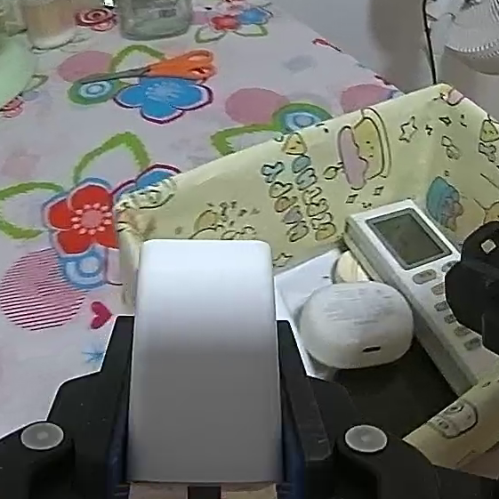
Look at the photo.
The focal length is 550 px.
### Toward the white earbud case at <356, 314>: must the white charger block at <202, 354> shift left or right in the frame?
right

### To get to the white charger block at <202, 354>, which way along the depth axis does the white earbud case at <356, 314> move, closer to the camera or farther from it?
closer

### Is the white charger block at <202, 354> too wide for the fingers, given they open to 0.01 metres?
yes

